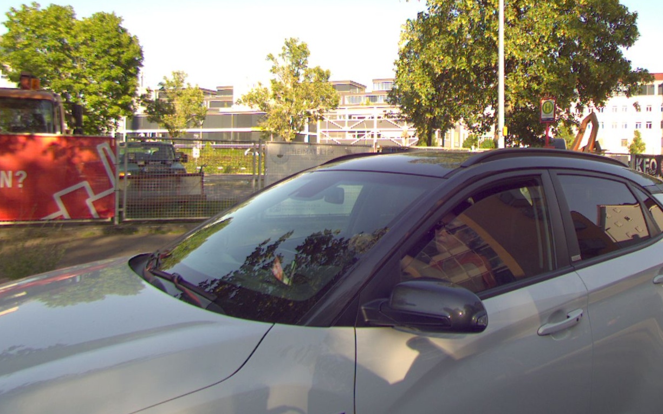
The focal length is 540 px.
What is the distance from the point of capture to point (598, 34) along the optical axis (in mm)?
15788

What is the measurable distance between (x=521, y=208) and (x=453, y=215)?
457mm

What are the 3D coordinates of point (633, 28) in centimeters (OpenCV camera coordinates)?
(855, -481, 1411)

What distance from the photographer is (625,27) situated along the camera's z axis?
14238 mm

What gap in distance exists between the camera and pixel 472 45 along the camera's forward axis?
16.2 metres

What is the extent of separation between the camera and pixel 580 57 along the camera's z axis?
1400 centimetres

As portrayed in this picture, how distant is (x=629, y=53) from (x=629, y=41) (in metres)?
1.79

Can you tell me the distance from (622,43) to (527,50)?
2891mm

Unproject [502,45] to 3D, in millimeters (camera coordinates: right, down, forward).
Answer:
(4642, -4183, 13868)

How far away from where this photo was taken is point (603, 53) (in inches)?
612

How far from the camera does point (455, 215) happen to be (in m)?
3.68

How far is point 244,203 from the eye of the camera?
260cm

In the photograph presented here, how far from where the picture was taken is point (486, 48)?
15.9 m

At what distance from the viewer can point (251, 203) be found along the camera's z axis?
257 cm

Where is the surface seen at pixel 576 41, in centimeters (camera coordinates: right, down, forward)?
(717, -462, 1482)

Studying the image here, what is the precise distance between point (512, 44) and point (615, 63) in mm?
3735
